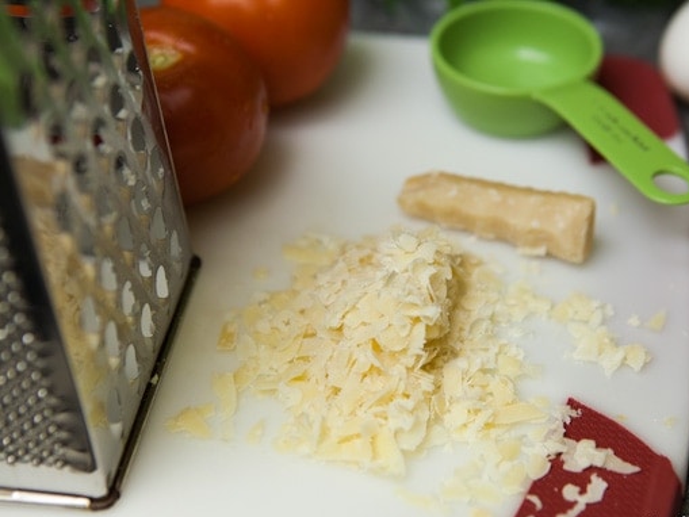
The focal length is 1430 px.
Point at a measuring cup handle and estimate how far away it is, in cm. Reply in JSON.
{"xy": [626, 142], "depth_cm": 51.6}
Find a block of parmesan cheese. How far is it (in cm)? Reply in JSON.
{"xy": [505, 213], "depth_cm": 50.1}
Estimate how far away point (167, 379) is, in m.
0.46
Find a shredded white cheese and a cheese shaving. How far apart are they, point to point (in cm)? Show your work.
Shredded white cheese: pixel (408, 363), depth ≈ 44.5 cm
Cheese shaving: pixel (593, 458), depth ≈ 43.7 cm
Gap in the image plane ≈ 6.3 cm
Depth gap = 44.5 - 43.7 = 0.8 cm
Straight-line distance = √(gap in the image plane² + depth gap²) = √(6.3² + 0.8²) = 6.4 cm
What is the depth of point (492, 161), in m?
0.55
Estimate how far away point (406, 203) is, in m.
0.52
